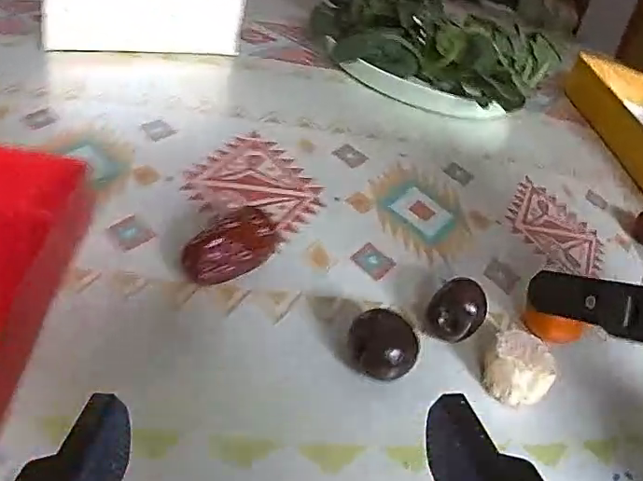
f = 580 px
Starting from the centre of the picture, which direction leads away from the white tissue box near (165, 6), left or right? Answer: Right.
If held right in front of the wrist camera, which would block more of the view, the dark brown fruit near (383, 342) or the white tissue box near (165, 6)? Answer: The white tissue box.
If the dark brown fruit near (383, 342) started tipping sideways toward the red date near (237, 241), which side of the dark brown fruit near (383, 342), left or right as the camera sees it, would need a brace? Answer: Left.
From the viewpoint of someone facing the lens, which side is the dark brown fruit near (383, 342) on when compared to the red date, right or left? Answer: Left.
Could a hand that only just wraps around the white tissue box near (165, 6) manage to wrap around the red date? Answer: Yes.
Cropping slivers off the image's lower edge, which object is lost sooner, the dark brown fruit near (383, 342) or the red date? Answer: The dark brown fruit.
